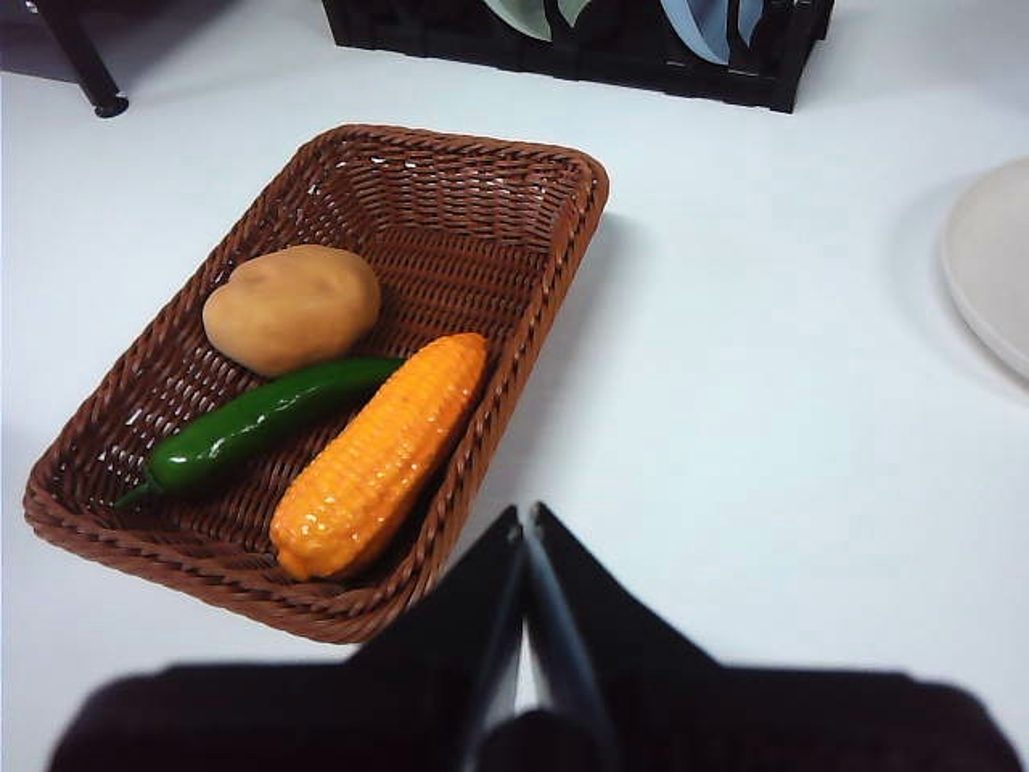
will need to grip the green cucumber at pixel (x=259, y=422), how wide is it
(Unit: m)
0.027 metres
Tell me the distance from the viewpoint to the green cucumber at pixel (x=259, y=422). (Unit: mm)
350 millimetres
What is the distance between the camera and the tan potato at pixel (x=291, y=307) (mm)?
358 millimetres
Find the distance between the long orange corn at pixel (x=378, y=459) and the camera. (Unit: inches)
12.3 inches
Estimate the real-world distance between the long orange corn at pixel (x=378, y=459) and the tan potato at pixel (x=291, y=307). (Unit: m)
0.098 metres
